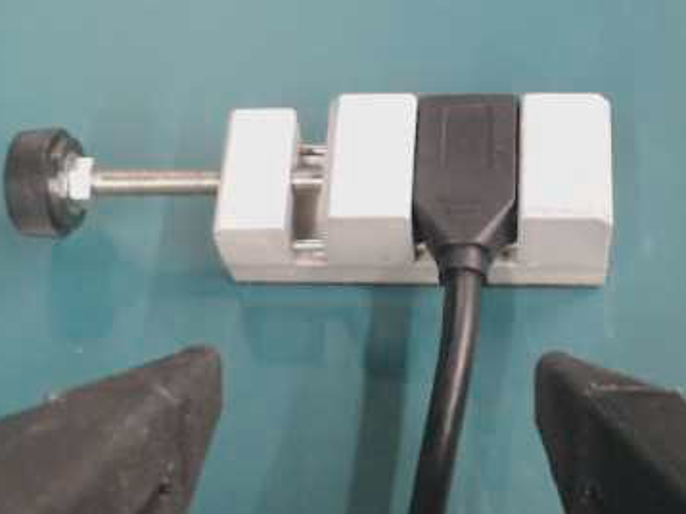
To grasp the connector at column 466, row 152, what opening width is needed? 1.5 cm
